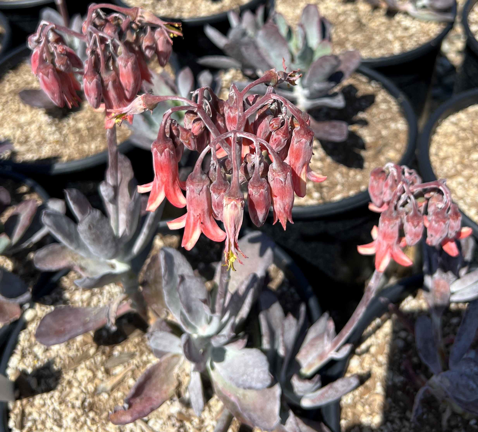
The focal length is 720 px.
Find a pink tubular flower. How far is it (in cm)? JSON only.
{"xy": [233, 223], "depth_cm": 27.6}
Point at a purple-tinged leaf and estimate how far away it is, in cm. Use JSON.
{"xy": [73, 322], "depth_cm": 38.7}
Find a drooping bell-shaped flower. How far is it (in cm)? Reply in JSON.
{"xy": [197, 211], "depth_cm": 29.0}
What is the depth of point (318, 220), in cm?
47.8
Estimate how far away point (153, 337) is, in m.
0.362
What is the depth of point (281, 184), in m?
0.278
